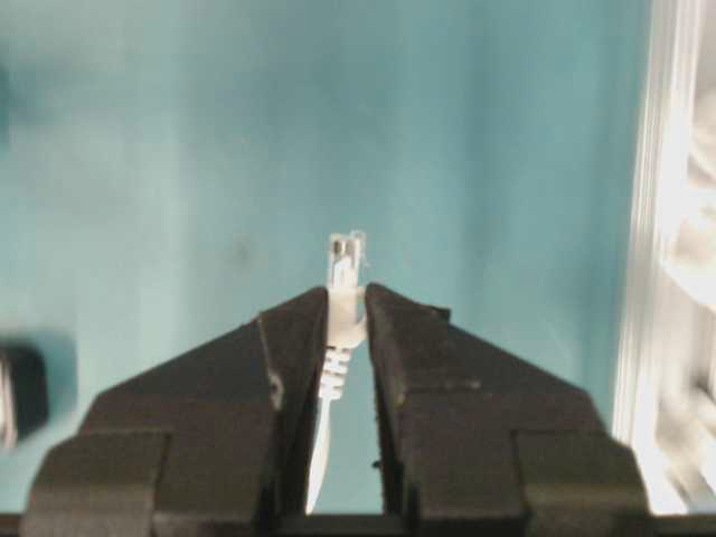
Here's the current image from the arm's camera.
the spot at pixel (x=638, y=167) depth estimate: 21.1 cm
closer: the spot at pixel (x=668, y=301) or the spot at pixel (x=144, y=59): the spot at pixel (x=668, y=301)
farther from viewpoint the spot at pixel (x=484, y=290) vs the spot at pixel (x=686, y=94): the spot at pixel (x=484, y=290)
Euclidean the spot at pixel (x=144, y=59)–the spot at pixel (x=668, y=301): 16.7 cm
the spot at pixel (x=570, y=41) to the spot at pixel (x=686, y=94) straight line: 4.1 cm
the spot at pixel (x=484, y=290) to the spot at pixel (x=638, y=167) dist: 5.7 cm
